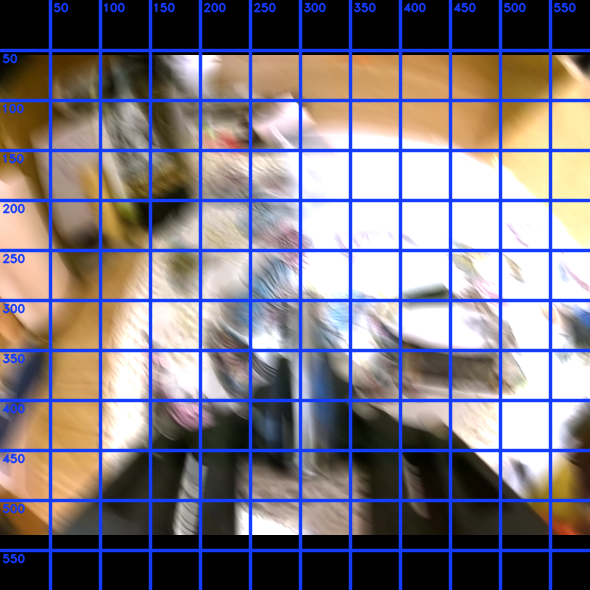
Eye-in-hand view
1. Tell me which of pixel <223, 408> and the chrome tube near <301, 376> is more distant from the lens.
Between pixel <223, 408> and the chrome tube near <301, 376>, the greater distance from the camera belongs to the chrome tube near <301, 376>.
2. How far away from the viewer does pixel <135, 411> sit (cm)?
The estimated depth of pixel <135, 411> from the camera is 10.4 centimeters.
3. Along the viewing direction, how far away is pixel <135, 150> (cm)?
From the lens, pixel <135, 150> is about 16.5 centimeters away.
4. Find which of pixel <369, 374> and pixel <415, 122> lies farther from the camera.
Of pixel <369, 374> and pixel <415, 122>, the one with the larger depth is pixel <415, 122>.
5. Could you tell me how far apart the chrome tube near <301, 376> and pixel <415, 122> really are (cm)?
The real-world distance between the chrome tube near <301, 376> and pixel <415, 122> is approximately 48.9 centimeters.
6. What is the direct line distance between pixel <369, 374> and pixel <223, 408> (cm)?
Straight-line distance, pixel <369, 374> to pixel <223, 408>: 8.0 centimeters.
